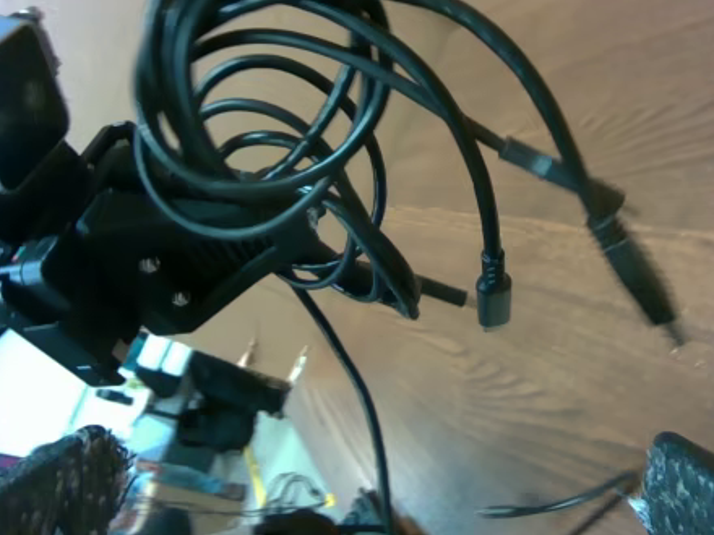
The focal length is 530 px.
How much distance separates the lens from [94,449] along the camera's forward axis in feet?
0.282

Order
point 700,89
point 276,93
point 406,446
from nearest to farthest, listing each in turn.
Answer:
point 700,89
point 406,446
point 276,93

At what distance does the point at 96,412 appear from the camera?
12.168ft

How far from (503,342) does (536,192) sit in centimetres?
17.8

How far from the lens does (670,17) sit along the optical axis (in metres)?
0.500

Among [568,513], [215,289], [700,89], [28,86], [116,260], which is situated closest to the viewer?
[28,86]

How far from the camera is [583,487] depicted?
39.1 cm

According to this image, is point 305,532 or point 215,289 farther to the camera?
point 305,532

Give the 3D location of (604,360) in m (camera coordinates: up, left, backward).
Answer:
(-0.076, -0.202, -0.417)

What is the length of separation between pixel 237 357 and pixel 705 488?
961 mm

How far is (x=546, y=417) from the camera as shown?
44.8 centimetres

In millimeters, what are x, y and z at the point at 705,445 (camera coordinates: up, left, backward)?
(-115, -225, -324)

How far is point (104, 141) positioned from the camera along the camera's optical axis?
22.8cm

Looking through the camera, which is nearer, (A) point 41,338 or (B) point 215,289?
(A) point 41,338

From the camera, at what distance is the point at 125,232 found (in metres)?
0.188

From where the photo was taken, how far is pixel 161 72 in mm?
141

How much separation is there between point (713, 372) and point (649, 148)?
21.8 centimetres

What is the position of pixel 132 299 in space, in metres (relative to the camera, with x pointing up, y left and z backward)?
(-0.012, 0.086, -0.208)

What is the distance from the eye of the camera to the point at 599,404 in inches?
15.99

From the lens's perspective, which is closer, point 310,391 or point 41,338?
point 41,338

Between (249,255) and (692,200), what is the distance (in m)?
0.367

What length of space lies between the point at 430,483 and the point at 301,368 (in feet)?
1.627

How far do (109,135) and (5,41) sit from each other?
0.073 meters
